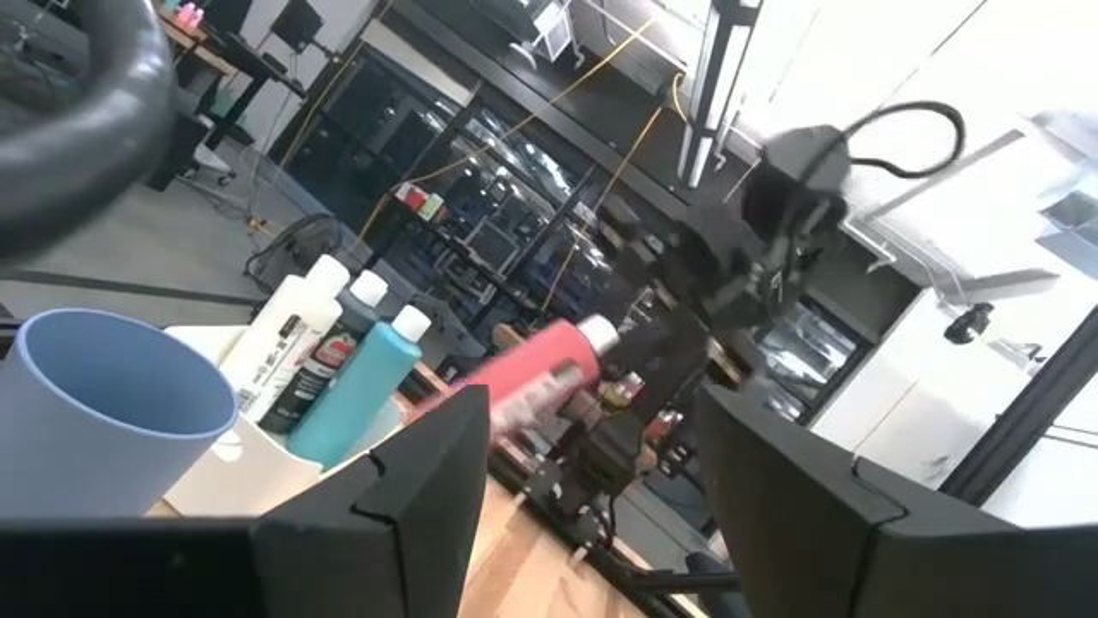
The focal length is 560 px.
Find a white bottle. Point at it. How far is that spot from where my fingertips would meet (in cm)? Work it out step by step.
Where the fingertips would meet: pixel (604, 411), depth ~ 11.0 cm
White bottle: pixel (299, 315), depth ~ 41.5 cm
Ahead = object depth - fingertip depth = 41.5 - 11.0 = 30.5 cm
Right of the fingertips ~ -19.9 cm
Down from the fingertips ~ -1.9 cm
Total distance = sqrt(ahead**2 + right**2 + down**2) = sqrt(30.5**2 + (-19.9)**2 + (-1.9)**2) = 36.5 cm
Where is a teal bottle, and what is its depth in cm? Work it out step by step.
Position in the image: (340, 418)
Opposite edges: (341, 371), (385, 405)
Apparent size = sqrt((385 - 341)**2 + (405 - 371)**2) = 56 px
True size ~ 4.7 cm
Distance = focal length * true size / apparent size = 560 * 4.7 / 56 = 47.0 cm
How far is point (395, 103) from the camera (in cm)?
476.6
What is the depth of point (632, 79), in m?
4.659
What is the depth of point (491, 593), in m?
0.521
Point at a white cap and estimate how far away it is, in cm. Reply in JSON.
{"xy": [368, 289], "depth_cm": 48.9}
